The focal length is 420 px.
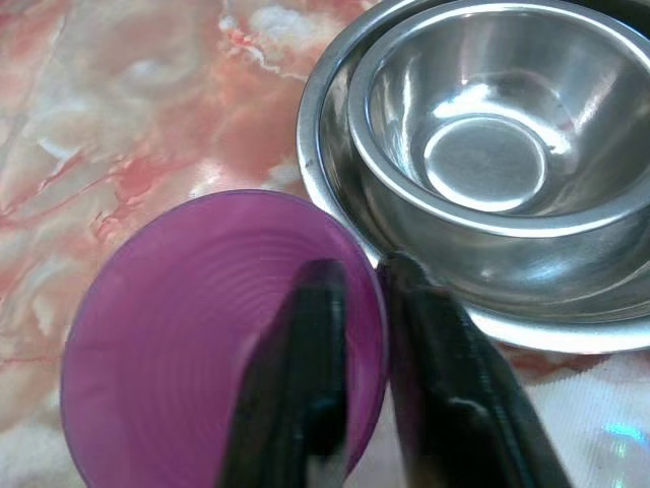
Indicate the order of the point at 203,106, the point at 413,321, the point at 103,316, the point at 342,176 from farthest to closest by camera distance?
1. the point at 203,106
2. the point at 342,176
3. the point at 103,316
4. the point at 413,321

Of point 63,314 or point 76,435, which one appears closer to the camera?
point 76,435

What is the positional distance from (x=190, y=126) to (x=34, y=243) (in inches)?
4.15

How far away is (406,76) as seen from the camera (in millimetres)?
177

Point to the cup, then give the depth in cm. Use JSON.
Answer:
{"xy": [193, 326], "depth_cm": 13.2}

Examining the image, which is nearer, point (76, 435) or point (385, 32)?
point (76, 435)

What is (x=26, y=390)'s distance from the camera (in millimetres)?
184

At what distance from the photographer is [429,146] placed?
0.196 m

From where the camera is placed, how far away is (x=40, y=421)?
17.7 centimetres

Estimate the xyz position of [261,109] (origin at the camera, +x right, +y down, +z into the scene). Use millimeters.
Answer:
(-37, -78, 236)

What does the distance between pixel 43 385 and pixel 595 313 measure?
223 mm

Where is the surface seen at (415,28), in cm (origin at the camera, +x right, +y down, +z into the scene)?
(3.9, -9.5, 17.9)

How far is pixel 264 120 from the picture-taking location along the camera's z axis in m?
0.232

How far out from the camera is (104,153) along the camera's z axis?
241 mm

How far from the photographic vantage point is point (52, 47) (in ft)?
0.977

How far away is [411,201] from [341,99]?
0.062m

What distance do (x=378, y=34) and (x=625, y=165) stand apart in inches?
4.53

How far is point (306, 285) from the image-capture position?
81 millimetres
